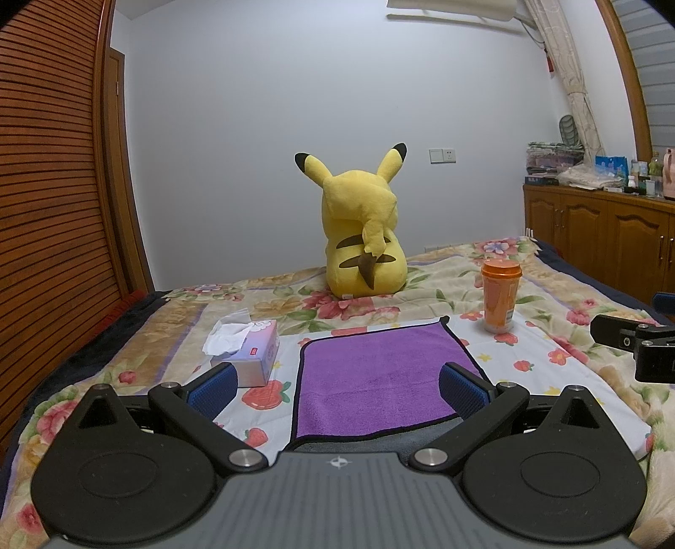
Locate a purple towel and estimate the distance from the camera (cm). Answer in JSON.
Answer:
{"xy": [376, 376], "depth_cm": 49.2}

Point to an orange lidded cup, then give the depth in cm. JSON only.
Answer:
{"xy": [500, 296], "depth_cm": 54.1}

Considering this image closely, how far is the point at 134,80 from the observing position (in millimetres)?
1426

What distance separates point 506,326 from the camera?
56.2 cm

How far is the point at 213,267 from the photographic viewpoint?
190.7 centimetres

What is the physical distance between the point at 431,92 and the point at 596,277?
57.05 inches

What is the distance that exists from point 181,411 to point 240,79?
80.82 inches

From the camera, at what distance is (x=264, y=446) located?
1.204ft

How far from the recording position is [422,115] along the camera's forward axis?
166.4 cm

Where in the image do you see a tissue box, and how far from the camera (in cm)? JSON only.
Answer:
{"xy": [249, 351], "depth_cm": 50.2}

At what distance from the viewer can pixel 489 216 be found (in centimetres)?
188.9

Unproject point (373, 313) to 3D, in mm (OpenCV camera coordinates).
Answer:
(81, 50, 777)

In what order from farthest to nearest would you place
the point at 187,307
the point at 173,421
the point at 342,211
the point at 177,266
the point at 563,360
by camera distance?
1. the point at 177,266
2. the point at 187,307
3. the point at 342,211
4. the point at 563,360
5. the point at 173,421

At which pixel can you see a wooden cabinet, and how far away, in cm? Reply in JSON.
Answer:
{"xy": [599, 237], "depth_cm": 117.7}

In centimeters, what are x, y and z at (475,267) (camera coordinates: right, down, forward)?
(45.9, -8.8, 101.0)

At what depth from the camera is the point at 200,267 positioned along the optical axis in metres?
1.901

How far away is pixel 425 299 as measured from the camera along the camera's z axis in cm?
82.1

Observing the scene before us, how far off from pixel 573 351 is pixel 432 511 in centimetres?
59.3

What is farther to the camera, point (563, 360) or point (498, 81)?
point (498, 81)

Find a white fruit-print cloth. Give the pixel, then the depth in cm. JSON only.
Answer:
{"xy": [536, 351], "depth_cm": 48.7}

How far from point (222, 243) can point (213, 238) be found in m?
0.072

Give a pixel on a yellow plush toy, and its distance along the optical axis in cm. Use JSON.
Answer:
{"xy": [363, 237], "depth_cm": 82.8}

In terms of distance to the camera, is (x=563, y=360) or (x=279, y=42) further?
(x=279, y=42)
